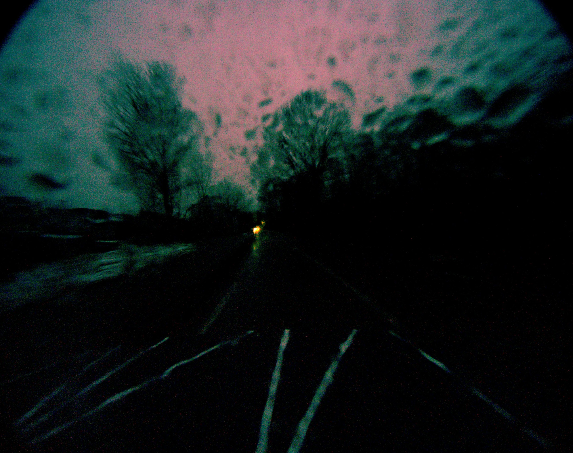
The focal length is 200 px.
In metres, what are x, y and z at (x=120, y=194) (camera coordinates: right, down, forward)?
(-13.48, -2.76, 16.20)

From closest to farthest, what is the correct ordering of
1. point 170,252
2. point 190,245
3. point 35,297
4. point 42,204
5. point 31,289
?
point 35,297 → point 31,289 → point 170,252 → point 190,245 → point 42,204

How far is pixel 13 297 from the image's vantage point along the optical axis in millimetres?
4597

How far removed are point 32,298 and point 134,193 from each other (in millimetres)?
17835

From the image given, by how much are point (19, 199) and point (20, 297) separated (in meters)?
46.3

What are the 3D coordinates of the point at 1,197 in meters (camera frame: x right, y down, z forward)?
(-44.74, -4.90, 31.43)

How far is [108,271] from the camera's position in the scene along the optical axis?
750 cm

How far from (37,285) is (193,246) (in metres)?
11.6

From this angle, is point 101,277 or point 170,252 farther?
point 170,252

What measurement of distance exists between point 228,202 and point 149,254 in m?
36.0

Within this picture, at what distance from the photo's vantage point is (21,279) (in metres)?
5.81

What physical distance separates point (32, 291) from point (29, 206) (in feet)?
145

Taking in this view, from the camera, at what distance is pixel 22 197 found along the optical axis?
107ft

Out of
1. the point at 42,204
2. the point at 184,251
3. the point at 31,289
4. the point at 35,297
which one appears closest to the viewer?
the point at 35,297

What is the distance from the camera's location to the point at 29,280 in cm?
576

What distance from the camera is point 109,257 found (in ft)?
31.8

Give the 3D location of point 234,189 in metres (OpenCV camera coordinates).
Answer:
(-11.04, -8.28, 42.01)

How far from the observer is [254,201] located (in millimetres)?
46720

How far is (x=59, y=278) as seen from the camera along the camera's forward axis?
20.0 feet

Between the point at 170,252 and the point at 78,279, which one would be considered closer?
the point at 78,279

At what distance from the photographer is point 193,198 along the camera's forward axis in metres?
44.0

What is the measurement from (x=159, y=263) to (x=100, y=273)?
2.09 meters

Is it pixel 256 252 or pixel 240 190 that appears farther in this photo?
pixel 240 190
